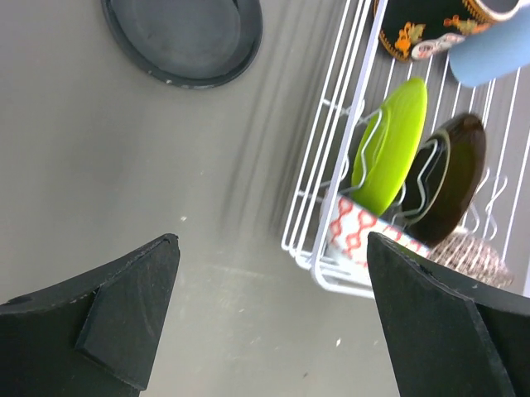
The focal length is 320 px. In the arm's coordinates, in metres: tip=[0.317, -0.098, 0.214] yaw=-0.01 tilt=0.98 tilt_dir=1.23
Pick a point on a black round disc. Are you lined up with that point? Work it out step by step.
Black round disc: pixel (182, 37)
Spot straight below the gripper: (188, 223)
Error right in the image ≈ -0.010 m
Error up in the image ≈ 0.187 m
Image right, in the arm's axes = (cos(yaw), sin(yaw)) = (cos(-0.01), sin(-0.01)) = (1.000, -0.010)
Image up, in the arm's axes = (-sin(yaw), cos(yaw)) = (0.010, 1.000)
Move = error right · image right + error up · image up = -0.010 · (1.000, -0.010) + 0.187 · (0.010, 1.000) = (-0.008, 0.187) m
Target = tip + move = (0.317, -0.098) + (-0.008, 0.187) = (0.309, 0.089) m
Distance to move = √((-0.008)² + 0.187²) = 0.187 m
Lined up (within 0.02 m)? 0.187 ≥ 0.02, so no
